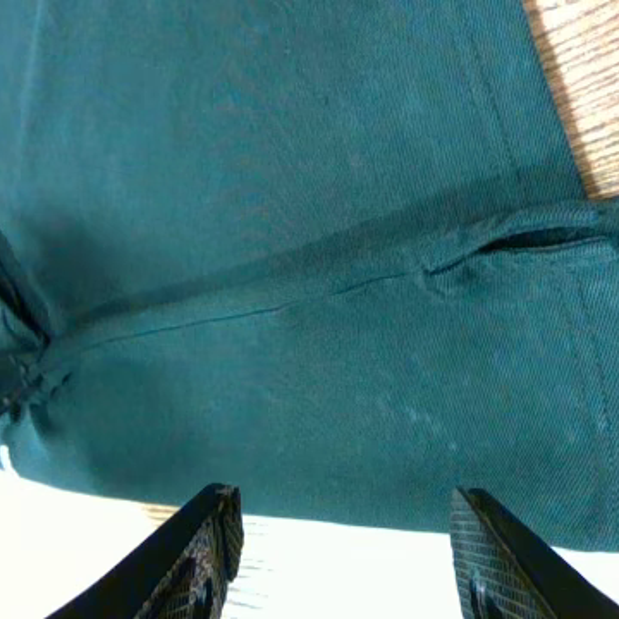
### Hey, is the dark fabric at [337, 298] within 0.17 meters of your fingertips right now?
Yes.

